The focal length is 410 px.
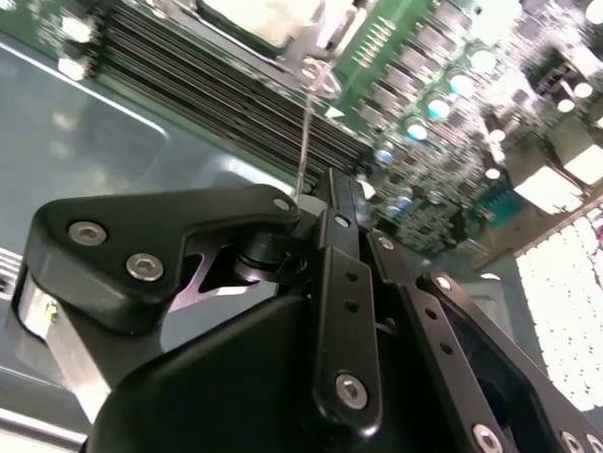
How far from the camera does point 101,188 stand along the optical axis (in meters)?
0.18

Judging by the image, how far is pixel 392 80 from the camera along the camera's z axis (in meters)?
0.17

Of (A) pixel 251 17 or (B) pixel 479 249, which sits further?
(B) pixel 479 249

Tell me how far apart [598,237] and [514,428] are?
112mm

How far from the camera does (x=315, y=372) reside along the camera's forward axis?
0.07 m

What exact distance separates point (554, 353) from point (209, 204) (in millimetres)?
147

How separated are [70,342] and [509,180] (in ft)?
0.67

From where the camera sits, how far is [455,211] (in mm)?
231

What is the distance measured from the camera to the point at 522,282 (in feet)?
0.61

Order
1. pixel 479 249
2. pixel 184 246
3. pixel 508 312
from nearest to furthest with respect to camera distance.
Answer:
pixel 184 246
pixel 508 312
pixel 479 249

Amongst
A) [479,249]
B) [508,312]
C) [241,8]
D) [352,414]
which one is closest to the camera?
[352,414]

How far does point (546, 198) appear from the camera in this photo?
178mm

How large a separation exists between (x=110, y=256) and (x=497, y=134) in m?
0.17

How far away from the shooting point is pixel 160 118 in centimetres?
21.4

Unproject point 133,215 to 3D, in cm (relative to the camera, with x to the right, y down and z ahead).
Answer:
(-3.5, -0.2, 8.4)

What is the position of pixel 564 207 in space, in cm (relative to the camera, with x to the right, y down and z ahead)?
(11.9, -0.9, 18.0)

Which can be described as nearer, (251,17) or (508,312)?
(251,17)

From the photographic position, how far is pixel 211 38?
0.590ft

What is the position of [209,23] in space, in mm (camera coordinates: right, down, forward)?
(-39, -87, 171)

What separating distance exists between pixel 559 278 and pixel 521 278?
19 mm

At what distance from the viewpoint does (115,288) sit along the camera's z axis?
6.9cm

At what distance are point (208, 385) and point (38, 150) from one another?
15.6 cm
